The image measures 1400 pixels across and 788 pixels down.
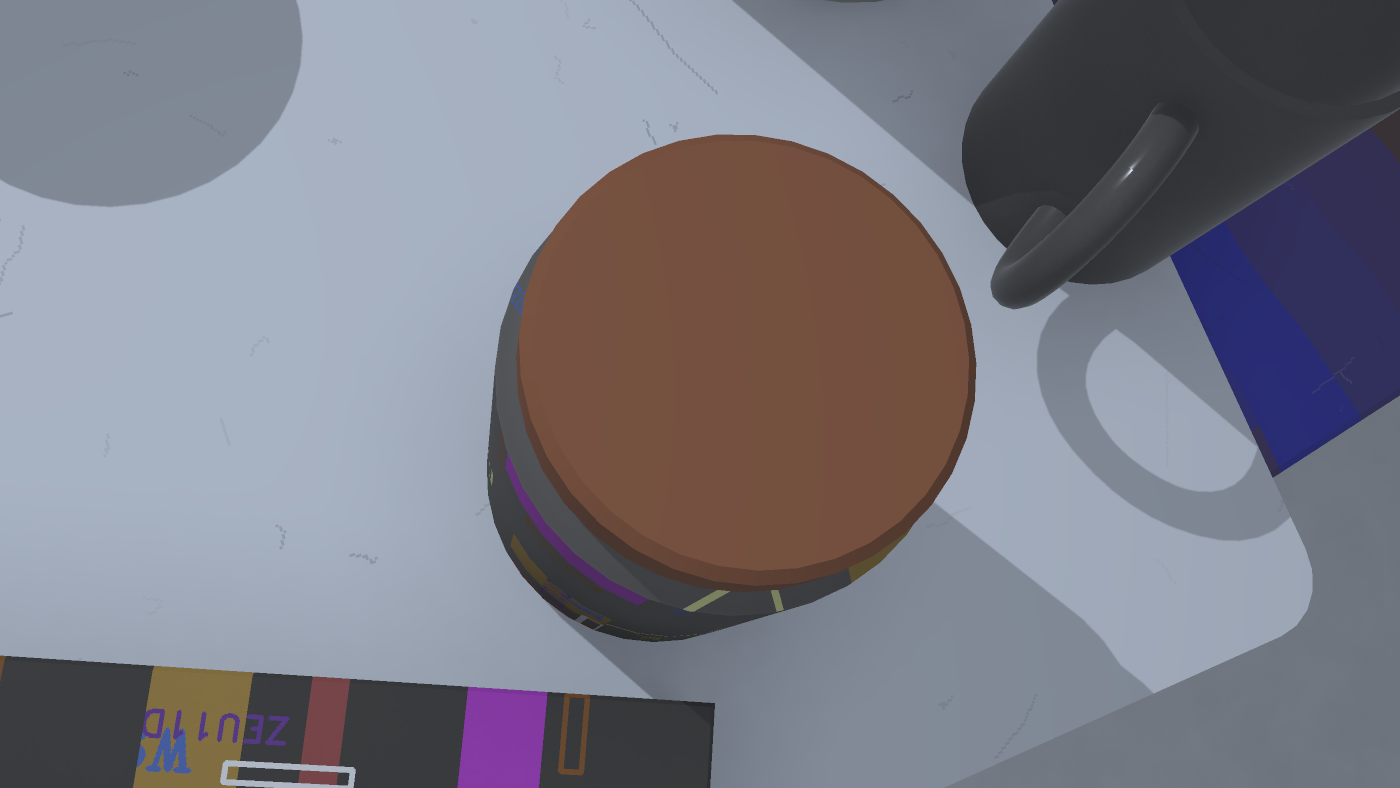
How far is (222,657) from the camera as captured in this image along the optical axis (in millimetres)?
271

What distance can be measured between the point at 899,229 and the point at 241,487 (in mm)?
163

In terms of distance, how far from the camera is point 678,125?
0.320 metres

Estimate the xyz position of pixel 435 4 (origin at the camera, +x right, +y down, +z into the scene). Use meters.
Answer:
(-0.067, -0.098, 0.316)

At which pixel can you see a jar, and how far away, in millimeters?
[723, 389], 187 millimeters

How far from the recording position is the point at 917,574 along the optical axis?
30.3 cm

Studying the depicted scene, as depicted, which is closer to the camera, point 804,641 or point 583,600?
point 583,600

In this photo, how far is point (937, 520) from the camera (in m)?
0.307

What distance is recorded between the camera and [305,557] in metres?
0.279

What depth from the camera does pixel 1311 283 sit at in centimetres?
34.4

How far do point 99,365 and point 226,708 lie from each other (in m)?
0.092

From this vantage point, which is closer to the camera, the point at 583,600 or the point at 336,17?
the point at 583,600

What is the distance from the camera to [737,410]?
0.612 ft

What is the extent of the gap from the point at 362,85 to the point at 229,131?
0.109 ft

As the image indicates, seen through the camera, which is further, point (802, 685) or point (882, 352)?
point (802, 685)

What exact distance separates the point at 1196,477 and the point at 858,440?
0.170m

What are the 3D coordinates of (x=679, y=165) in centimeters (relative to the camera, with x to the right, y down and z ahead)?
(-0.3, -3.5, 19.4)

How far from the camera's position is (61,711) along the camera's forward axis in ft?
0.755
